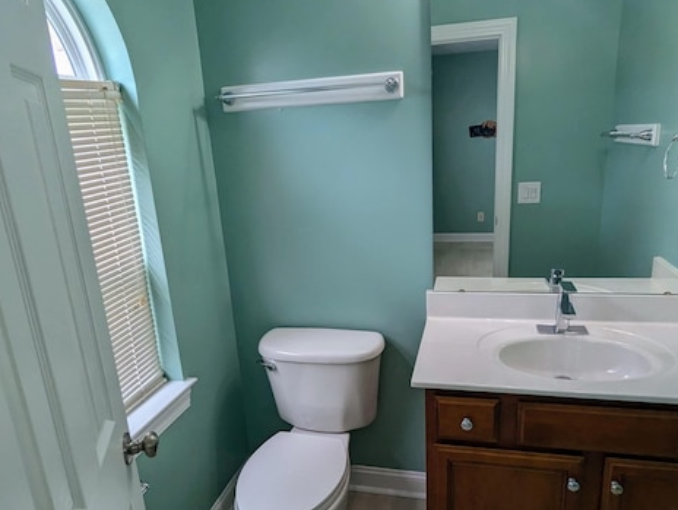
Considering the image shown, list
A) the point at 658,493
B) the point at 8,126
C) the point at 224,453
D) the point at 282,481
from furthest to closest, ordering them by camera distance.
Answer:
the point at 224,453 → the point at 282,481 → the point at 658,493 → the point at 8,126

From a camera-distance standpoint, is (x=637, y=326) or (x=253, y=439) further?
(x=253, y=439)

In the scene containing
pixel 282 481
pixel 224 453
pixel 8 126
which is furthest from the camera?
pixel 224 453

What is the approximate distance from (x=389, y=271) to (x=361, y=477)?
38.0 inches

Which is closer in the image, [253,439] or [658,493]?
[658,493]

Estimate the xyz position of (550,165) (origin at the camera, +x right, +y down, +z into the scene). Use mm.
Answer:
(718, -300, 1646)

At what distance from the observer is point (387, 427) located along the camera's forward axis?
2020 millimetres

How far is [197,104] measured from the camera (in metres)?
1.84

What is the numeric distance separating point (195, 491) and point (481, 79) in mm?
1802

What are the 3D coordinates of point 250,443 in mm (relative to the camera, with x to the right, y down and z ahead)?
(-412, 882, 2201)

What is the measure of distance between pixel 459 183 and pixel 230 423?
136 cm

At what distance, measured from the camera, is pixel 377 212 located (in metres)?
1.82

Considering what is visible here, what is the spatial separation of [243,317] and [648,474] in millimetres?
1525

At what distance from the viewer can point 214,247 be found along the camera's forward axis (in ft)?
6.34

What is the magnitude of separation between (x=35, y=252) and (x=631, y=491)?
1.49m

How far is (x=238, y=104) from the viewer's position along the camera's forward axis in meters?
1.83

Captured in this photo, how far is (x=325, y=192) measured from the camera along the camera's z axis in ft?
6.09

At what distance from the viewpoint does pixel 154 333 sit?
5.49 feet

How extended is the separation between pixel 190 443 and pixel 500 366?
115 centimetres

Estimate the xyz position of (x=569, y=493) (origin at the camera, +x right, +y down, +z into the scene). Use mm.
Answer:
(640, 663, 1288)

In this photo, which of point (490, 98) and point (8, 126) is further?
point (490, 98)

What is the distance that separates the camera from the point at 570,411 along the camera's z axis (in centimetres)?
124

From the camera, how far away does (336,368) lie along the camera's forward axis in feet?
5.78
